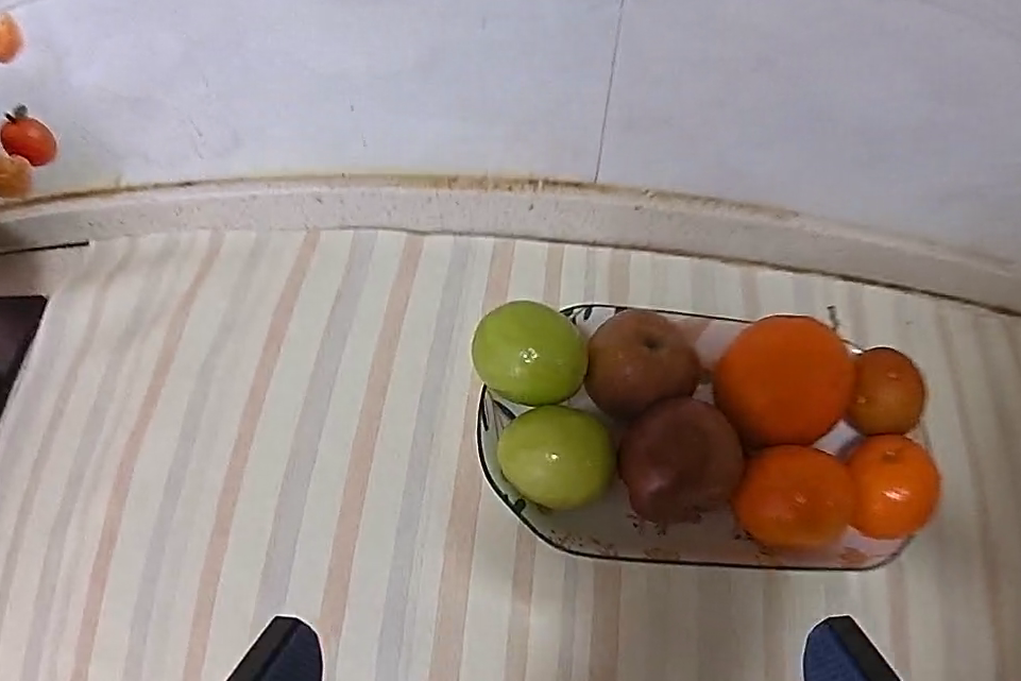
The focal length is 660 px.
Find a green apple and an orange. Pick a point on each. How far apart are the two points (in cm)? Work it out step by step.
Green apple: pixel (528, 353), depth ≈ 32.7 cm
Orange: pixel (787, 372), depth ≈ 32.5 cm
Difference in the image plane ≈ 13.5 cm
Depth difference = 32.7 − 32.5 = 0.2 cm
Distance = √(difference in the image plane² + depth difference²) = √(13.5² + 0.2²) = 13.5 cm
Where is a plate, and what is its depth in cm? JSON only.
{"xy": [598, 530], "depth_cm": 34.6}
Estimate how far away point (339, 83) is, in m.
0.34
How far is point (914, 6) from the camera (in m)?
0.26
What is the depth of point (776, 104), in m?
0.34
